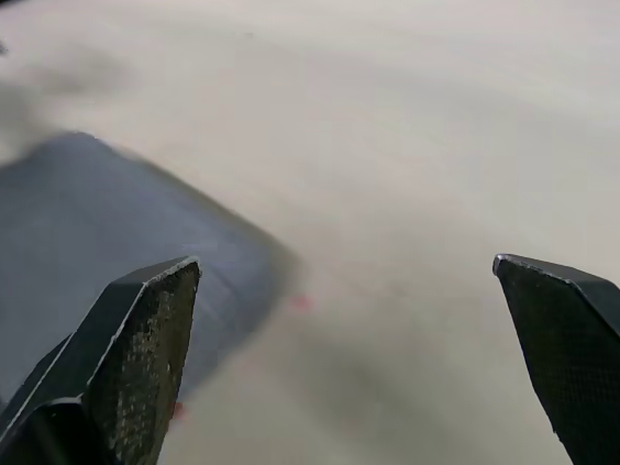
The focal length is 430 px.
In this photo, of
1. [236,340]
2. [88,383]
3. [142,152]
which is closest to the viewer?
[88,383]

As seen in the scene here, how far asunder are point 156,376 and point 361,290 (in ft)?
0.531

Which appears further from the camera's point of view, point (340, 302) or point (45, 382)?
point (340, 302)

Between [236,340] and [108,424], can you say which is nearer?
[108,424]

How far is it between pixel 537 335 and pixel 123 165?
294mm

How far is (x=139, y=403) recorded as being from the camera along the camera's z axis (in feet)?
0.215

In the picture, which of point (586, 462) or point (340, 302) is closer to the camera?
point (586, 462)

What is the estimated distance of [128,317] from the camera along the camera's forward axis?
64mm

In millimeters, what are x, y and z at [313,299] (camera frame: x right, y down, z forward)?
(2, 35, 225)

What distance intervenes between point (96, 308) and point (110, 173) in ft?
0.873

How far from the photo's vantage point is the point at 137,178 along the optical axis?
295 millimetres

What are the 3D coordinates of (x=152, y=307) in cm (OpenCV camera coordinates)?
(-2.7, 1.3, 7.2)

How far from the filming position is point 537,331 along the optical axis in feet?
0.275

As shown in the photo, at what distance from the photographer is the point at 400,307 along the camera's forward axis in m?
0.213

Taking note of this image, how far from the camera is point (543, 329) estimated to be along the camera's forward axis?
0.267ft

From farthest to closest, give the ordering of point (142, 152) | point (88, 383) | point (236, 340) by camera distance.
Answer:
point (142, 152), point (236, 340), point (88, 383)

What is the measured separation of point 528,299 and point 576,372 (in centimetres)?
1.9

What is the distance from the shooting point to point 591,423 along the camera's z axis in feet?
0.219

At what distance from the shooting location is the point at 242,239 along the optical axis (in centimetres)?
24.2

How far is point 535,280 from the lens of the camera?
0.084 metres

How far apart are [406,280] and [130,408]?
0.586ft

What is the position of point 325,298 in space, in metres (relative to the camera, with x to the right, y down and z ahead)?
(0.008, 0.035, 0.225)

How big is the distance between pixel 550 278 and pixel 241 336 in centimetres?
15.6
